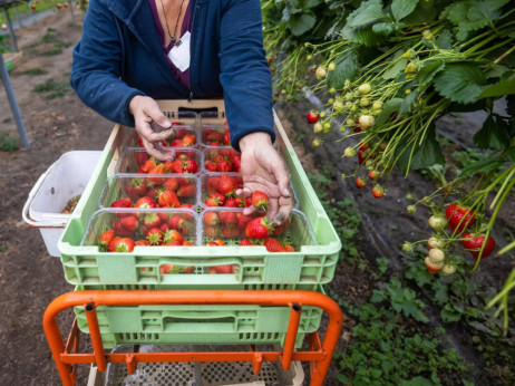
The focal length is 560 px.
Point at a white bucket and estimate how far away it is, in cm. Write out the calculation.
Location: (58, 194)
Endpoints: (41, 235), (80, 152)
Apparent size = sqrt((80 - 41)^2 + (235 - 152)^2) = 92 px
True size ≈ 21.7 cm
Depth = focal length * true size / apparent size = 560 * 21.7 / 92 = 132.1 cm
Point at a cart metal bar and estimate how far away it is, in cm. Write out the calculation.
Location: (291, 335)
Endpoints: (285, 369), (297, 304)
Apparent size = sqrt((297 - 285)^2 + (369 - 304)^2) = 66 px
True size ≈ 9.2 cm
Depth = focal length * true size / apparent size = 560 * 9.2 / 66 = 78.1 cm
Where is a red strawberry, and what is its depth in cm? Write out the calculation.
Location: (459, 218)
Endpoints: (446, 209), (472, 225)
Apparent size = sqrt((472 - 446)^2 + (225 - 209)^2) = 31 px
True size ≈ 4.1 cm
Depth = focal length * true size / apparent size = 560 * 4.1 / 31 = 74.1 cm
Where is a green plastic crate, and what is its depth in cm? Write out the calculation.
Location: (198, 256)
Endpoints: (60, 240), (339, 244)
Apparent size = sqrt((339 - 60)^2 + (244 - 240)^2) = 279 px
True size ≈ 37.8 cm
Depth = focal length * true size / apparent size = 560 * 37.8 / 279 = 75.9 cm
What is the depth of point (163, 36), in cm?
112.2
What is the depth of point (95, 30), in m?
1.06
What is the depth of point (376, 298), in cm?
158.0
